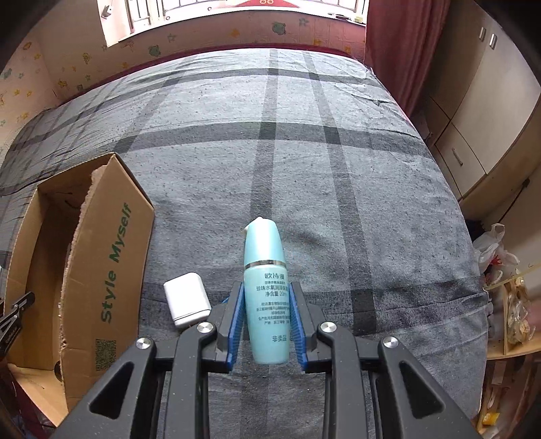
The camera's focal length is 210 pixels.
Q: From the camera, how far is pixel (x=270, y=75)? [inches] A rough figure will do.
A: Around 18 inches.
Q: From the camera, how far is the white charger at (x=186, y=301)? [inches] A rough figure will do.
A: Around 8 inches.
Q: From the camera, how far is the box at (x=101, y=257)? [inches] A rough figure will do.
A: Around 6 inches.
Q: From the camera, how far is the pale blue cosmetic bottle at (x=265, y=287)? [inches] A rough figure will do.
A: Around 4 inches.
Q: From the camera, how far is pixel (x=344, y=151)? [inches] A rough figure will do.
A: Around 12 inches.
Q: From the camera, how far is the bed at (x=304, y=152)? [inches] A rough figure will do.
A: Around 12 inches.
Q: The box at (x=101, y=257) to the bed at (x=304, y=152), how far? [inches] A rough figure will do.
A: It comes to 12 inches.
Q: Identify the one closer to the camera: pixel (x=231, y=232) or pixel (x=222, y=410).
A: Pixel (x=222, y=410) is closest.
